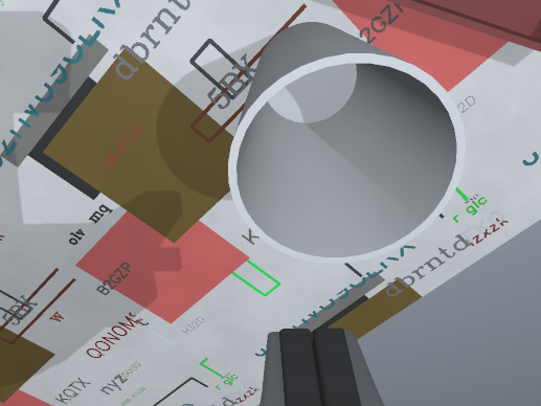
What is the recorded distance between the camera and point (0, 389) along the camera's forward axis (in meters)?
0.39

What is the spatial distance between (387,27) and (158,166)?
6.04 inches

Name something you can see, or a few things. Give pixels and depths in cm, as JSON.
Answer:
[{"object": "cup", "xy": [342, 148], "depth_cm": 24.2}]

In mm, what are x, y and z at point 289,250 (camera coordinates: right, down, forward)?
(7, 19, 183)

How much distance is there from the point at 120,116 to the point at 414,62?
16.9 centimetres

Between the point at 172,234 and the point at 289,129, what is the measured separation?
0.11 meters

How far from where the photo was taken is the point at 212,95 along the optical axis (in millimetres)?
263

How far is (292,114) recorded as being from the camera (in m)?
0.27

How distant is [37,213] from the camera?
0.30 m

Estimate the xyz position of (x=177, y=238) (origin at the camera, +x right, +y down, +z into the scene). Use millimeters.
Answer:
(-64, 24, 315)

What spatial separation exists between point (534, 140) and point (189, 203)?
0.21 meters

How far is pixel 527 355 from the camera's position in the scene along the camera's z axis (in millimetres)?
1709

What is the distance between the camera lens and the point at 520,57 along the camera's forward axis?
0.854 ft

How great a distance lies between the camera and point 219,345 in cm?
37.3

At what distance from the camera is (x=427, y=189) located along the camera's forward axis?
182 millimetres
